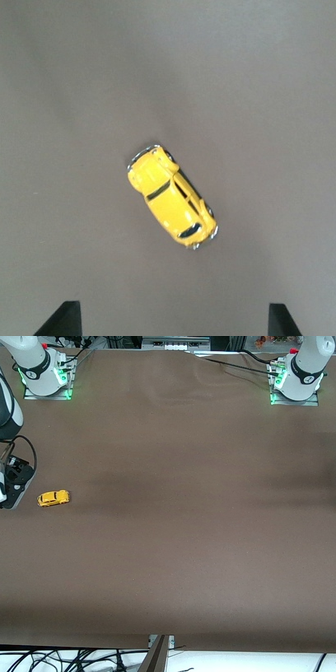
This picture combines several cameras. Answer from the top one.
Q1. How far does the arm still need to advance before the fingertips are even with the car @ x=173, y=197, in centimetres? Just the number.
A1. 14

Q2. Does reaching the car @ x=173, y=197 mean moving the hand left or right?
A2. left

